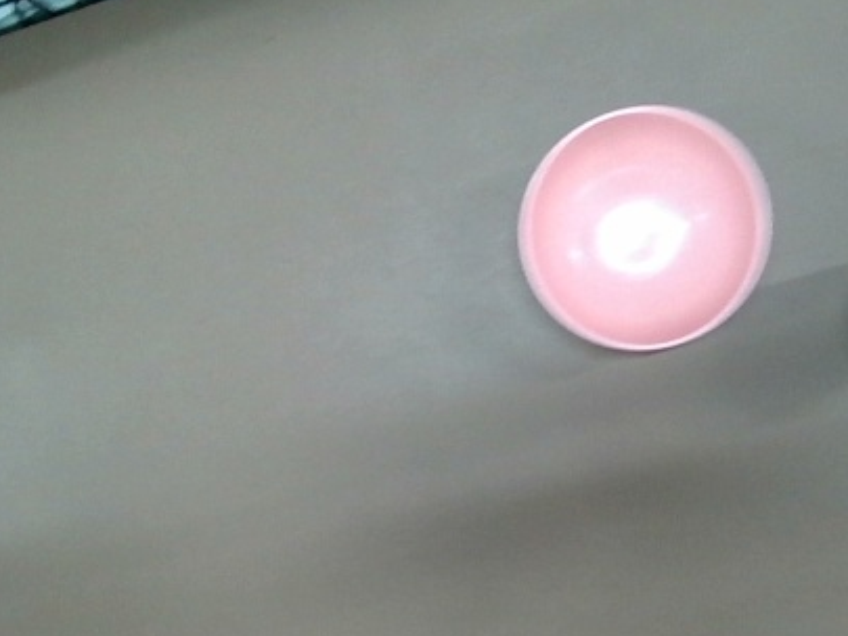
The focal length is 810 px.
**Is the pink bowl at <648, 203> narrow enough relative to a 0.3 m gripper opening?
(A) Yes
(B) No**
A

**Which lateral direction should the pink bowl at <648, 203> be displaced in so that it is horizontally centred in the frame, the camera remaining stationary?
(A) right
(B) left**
B

